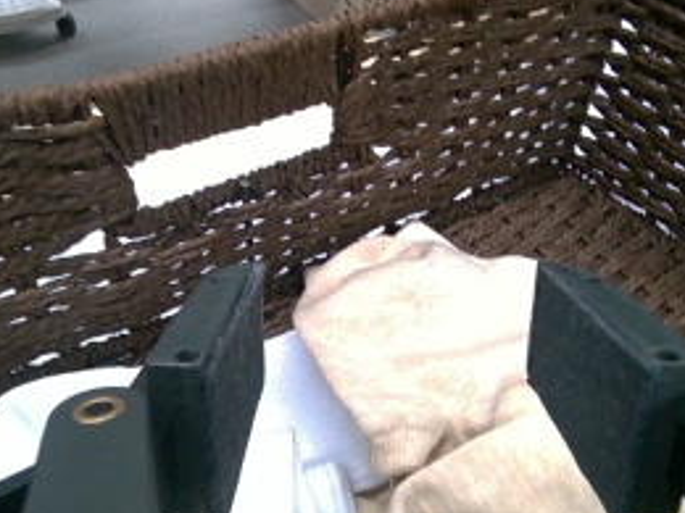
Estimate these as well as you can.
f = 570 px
The range from the camera to the white cloth at (272, 482) is 15.6 centimeters.
The camera sees the spot at pixel (396, 177) at a depth of 24.2 centimeters.
The range from the camera to the spot at pixel (98, 285) is 19.6 centimeters.
Between the spot at pixel (541, 217) and the spot at pixel (140, 132), the object deeper in the scene is the spot at pixel (541, 217).
The spot at pixel (196, 96) is at a depth of 17.9 centimeters.
Looking through the camera, the spot at pixel (27, 195) is about 16.9 centimeters away.
